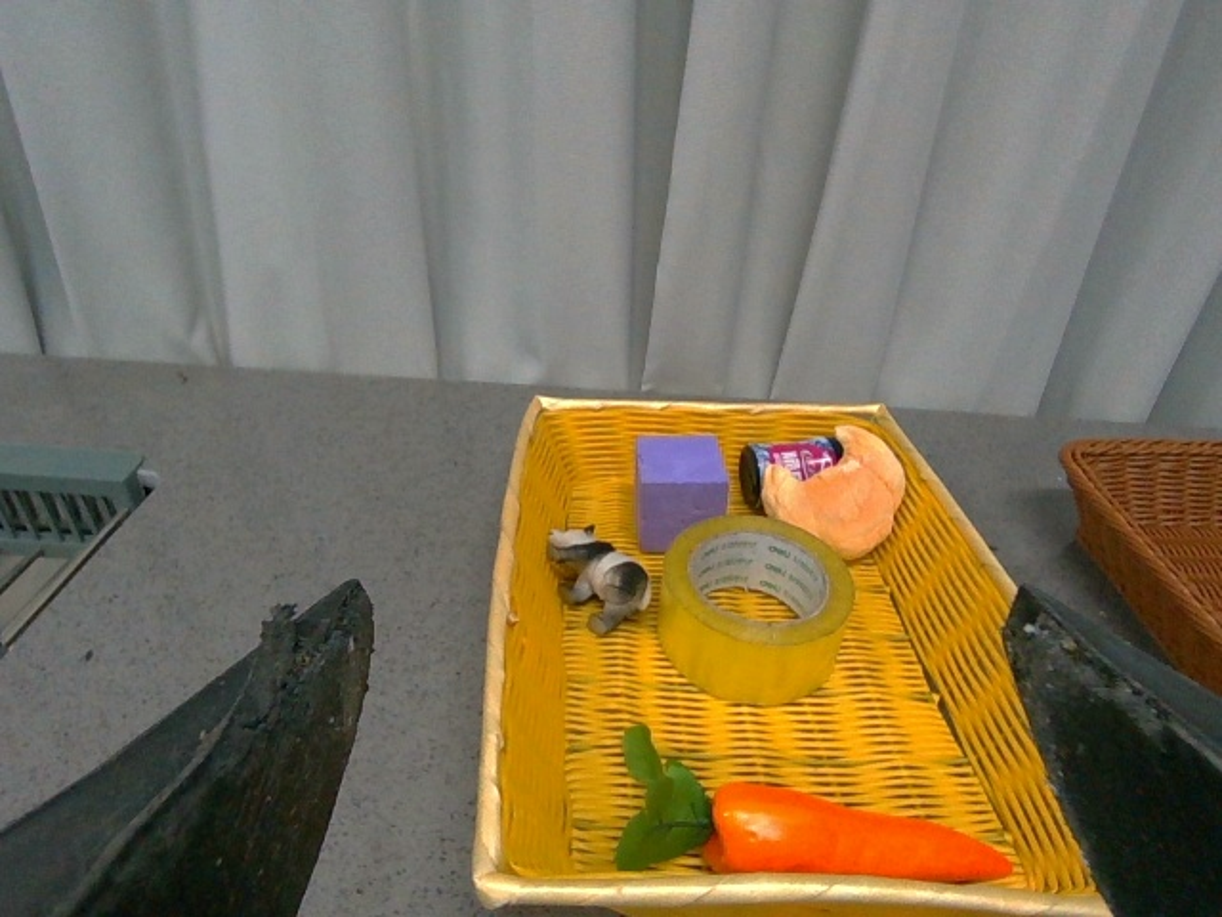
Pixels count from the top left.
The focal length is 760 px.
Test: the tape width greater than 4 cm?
yep
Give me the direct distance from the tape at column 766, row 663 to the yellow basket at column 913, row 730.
9.2 cm
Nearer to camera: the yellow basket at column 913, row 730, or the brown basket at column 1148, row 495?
The yellow basket is nearer the lens.
